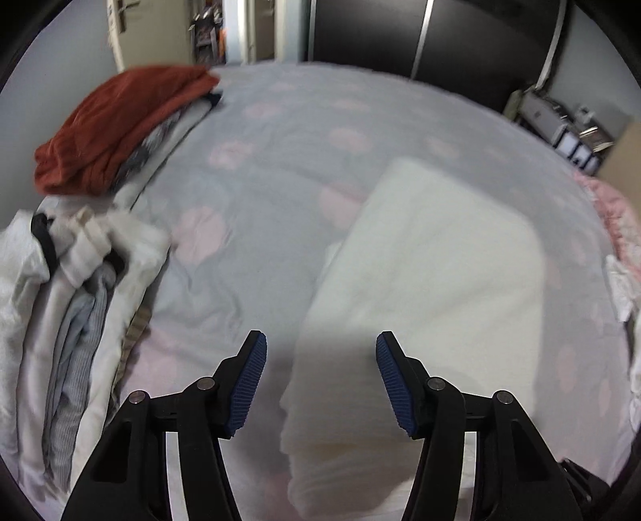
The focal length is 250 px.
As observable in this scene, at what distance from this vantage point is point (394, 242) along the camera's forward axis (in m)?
0.159

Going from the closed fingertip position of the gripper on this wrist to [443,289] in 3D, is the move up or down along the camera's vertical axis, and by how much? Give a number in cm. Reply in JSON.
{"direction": "up", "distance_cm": 2.1}

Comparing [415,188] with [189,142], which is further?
[189,142]

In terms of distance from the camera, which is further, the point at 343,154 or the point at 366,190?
the point at 343,154

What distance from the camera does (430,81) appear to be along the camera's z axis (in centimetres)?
117.1

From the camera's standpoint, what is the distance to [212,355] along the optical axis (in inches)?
7.02

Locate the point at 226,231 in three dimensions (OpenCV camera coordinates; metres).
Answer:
(-0.098, -0.040, 0.239)

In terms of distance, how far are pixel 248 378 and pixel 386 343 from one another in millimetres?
60

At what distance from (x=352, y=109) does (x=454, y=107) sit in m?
0.380

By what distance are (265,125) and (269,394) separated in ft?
1.249

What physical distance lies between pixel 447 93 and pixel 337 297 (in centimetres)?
86.8

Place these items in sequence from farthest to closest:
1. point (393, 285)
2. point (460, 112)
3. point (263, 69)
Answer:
point (263, 69), point (460, 112), point (393, 285)

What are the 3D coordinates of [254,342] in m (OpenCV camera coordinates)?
(-0.029, 0.032, 0.103)

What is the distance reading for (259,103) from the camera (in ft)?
1.305

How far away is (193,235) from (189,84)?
0.295 metres

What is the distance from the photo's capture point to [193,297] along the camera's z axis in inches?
7.96

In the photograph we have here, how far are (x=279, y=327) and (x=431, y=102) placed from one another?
67.1 centimetres

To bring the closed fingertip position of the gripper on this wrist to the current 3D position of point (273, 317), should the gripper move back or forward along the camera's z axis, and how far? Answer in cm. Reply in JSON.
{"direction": "forward", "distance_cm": 6.8}

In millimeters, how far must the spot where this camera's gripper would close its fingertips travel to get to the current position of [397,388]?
58

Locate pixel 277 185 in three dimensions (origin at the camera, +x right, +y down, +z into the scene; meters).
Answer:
(-0.051, -0.100, 0.275)

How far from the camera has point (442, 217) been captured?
0.557ft

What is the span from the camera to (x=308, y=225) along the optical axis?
248 millimetres

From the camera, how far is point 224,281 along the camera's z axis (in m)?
0.212

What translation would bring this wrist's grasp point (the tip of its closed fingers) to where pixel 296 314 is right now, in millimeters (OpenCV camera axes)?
(-20, 2, 71)

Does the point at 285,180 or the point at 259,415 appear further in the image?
the point at 285,180

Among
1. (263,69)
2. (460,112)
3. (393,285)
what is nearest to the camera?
(393,285)

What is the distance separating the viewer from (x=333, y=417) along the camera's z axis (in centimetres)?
10.5
